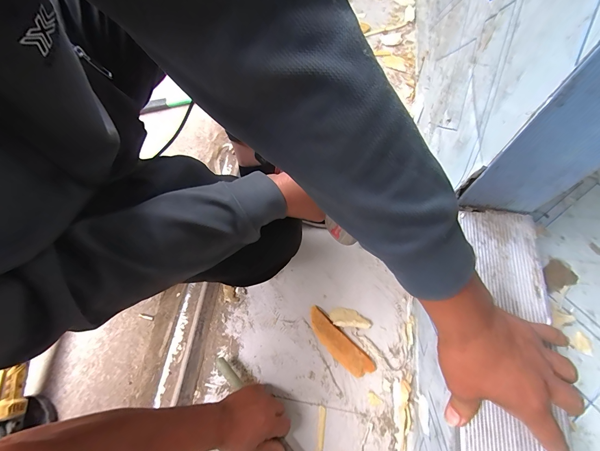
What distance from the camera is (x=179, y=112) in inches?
34.41

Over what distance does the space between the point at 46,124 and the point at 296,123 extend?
21.6cm

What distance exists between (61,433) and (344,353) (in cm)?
39.3

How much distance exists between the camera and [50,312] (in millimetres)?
247

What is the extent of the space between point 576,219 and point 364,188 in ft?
1.72

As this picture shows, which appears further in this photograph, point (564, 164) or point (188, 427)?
point (188, 427)

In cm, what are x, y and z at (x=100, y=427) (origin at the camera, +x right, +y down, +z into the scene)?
(-21.0, 21.3, 30.2)

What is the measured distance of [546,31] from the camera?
9.65 inches

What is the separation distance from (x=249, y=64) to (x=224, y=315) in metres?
0.51

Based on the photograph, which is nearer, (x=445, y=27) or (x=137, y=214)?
(x=137, y=214)

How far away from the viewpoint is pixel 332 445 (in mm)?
478

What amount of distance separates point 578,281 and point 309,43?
0.56m

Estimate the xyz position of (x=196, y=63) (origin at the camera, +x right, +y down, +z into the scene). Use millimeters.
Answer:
(-61, -95, 168)

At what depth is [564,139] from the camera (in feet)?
0.85

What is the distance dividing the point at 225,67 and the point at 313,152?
69 mm

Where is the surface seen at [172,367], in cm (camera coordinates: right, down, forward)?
(-24.1, 26.8, 54.1)

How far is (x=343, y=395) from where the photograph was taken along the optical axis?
506 millimetres

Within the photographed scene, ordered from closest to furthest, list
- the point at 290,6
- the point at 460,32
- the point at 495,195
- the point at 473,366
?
the point at 290,6
the point at 473,366
the point at 495,195
the point at 460,32

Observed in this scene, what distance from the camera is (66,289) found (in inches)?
9.93

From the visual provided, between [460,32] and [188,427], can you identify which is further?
[460,32]

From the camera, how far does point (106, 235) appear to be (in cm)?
29.2

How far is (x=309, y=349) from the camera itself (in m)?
0.54

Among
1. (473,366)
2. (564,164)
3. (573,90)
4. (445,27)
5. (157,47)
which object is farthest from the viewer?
(445,27)
